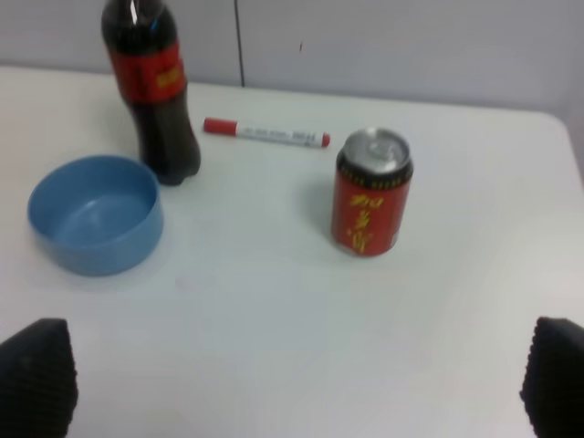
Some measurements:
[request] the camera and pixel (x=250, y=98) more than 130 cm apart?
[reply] No.
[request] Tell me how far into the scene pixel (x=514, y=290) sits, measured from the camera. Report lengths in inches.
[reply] 20.6 in.
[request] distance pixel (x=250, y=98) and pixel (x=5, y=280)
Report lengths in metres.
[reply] 0.351 m.
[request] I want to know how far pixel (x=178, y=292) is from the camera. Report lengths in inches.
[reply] 19.9 in.
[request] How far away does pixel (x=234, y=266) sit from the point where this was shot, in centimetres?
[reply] 52.8 cm.
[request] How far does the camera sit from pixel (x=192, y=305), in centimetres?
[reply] 49.9 cm.
